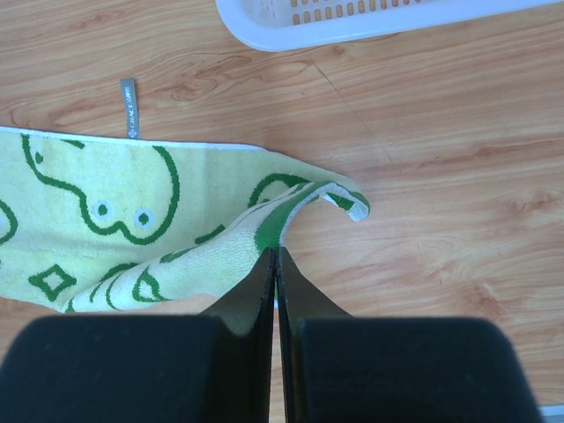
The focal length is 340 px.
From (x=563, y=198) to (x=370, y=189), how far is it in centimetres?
17.3

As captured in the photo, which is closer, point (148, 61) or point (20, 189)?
point (148, 61)

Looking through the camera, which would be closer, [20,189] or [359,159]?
[359,159]

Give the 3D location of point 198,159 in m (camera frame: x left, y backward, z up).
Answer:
(0.076, -0.328, 0.048)

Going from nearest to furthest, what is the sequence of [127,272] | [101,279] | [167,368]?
[167,368] → [127,272] → [101,279]

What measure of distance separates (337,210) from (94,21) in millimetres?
291

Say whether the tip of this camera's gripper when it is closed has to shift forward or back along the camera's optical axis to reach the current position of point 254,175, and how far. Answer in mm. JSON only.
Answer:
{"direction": "forward", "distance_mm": 177}

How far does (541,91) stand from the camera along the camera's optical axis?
0.968 ft

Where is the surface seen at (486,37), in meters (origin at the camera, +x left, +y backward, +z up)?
(-0.181, -0.293, 0.150)

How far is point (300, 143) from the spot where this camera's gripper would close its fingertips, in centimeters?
19.0

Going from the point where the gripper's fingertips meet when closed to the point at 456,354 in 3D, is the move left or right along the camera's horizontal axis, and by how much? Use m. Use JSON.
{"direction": "right", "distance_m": 0.018}

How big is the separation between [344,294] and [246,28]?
24.8cm

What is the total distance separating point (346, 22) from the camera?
0.21m

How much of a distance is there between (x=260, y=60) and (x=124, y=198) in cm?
18.8

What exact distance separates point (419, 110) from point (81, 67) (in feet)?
1.05

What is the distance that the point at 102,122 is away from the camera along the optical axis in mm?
331

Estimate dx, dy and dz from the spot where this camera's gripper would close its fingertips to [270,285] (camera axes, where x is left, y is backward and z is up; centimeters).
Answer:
(0.1, 4.6, -0.3)

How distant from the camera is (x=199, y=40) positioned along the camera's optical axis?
0.31m

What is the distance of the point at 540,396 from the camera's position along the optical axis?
33.4cm

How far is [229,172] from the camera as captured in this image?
0.33 m

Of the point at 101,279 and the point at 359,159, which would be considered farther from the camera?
the point at 101,279

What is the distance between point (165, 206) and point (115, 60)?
0.15 meters

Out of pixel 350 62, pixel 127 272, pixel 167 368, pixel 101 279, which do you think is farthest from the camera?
pixel 101 279

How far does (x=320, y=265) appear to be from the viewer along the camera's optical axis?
334 millimetres

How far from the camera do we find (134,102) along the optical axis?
0.33m

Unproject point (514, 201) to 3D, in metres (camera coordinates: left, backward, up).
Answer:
(-0.217, -0.310, 0.008)

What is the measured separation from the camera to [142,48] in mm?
318
